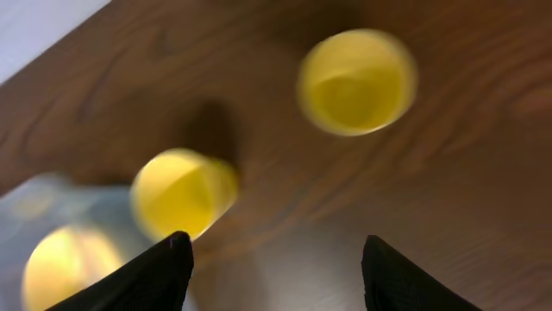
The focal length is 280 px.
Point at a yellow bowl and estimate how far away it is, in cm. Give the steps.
Location: (185, 185)
Opposite edges: (149, 161), (212, 224)
Apparent size = √((212 − 149)² + (224 − 161)²) = 89 px
Real size ≈ 8.4 cm
Depth = focal length × real size ÷ apparent size = 280 × 8.4 ÷ 89 = 26.4 cm
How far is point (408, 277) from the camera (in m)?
0.065
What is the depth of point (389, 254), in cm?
7.6
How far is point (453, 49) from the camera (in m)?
0.263
